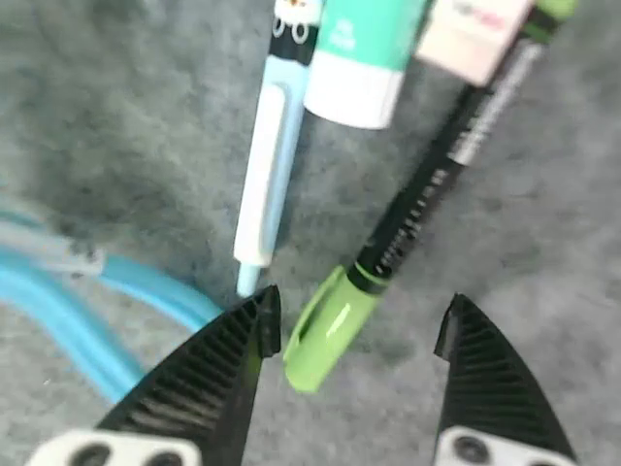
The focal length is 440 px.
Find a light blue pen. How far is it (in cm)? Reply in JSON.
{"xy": [268, 185], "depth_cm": 10.8}
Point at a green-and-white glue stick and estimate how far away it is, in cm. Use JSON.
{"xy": [364, 58], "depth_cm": 8.8}
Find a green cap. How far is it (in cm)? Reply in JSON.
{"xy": [332, 330], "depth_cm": 12.3}
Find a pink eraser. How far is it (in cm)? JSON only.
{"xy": [475, 33], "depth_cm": 8.9}
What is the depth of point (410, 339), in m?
0.14
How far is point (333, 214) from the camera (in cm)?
12.0
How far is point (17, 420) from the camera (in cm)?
16.0
